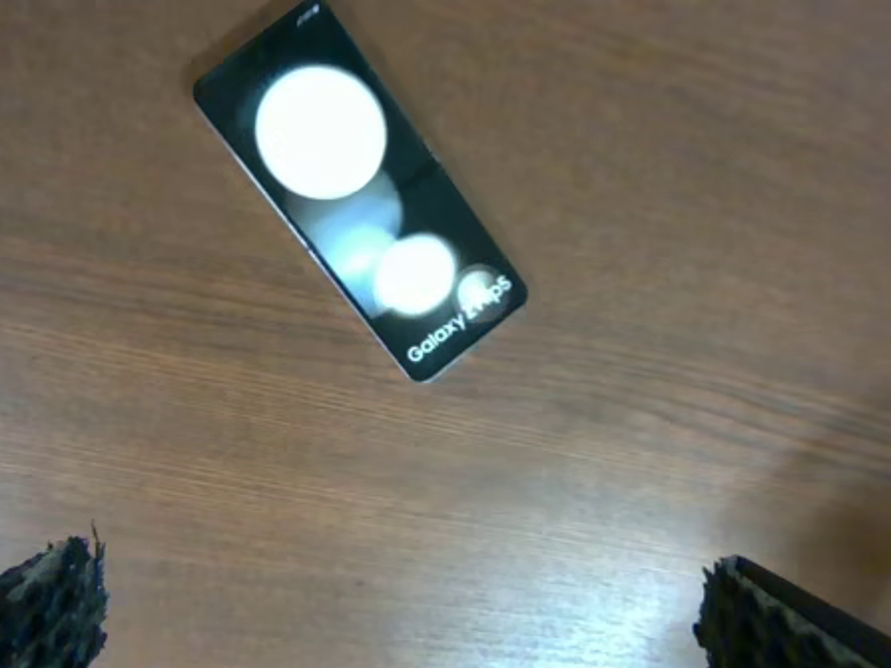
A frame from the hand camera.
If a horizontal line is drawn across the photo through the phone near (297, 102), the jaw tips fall below it.
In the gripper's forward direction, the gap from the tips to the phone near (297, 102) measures 23 cm.
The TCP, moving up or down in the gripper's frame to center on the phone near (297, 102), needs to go 5 cm up.
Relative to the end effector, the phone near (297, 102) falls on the left.
